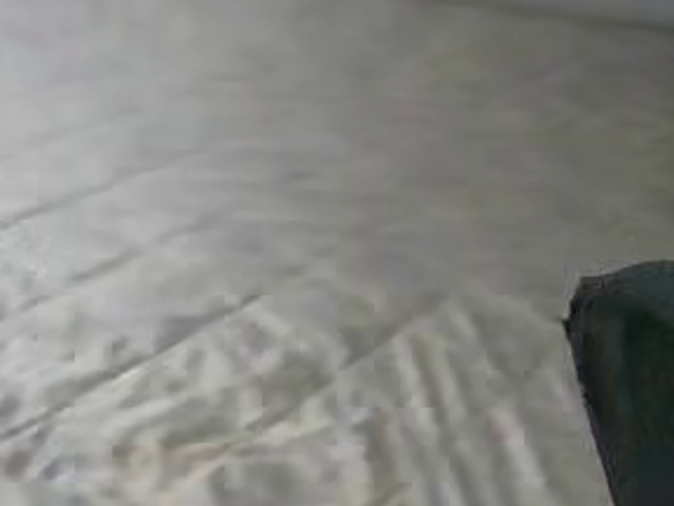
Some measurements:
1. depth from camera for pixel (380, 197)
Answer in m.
about 0.93 m
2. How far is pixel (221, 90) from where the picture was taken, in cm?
about 104 cm
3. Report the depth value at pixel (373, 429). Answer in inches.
about 26 in
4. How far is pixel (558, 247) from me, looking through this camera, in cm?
about 93 cm
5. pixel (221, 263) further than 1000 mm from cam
no
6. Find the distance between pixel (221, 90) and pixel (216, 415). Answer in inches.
about 19 in
